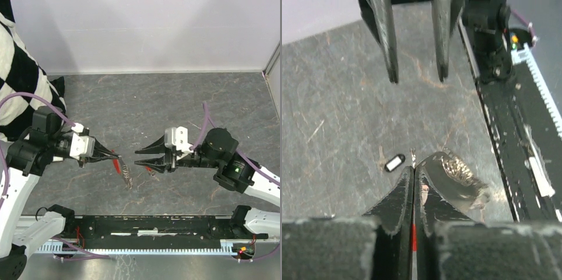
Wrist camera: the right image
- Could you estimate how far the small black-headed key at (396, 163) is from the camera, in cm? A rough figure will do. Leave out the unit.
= 51
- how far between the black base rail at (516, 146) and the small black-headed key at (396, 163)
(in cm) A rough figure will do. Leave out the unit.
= 23
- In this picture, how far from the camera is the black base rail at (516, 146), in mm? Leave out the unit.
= 465
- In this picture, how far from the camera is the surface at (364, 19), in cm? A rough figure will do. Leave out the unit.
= 18
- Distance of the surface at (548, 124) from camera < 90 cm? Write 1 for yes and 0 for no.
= 1
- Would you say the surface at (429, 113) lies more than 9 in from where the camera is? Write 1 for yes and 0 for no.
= 1
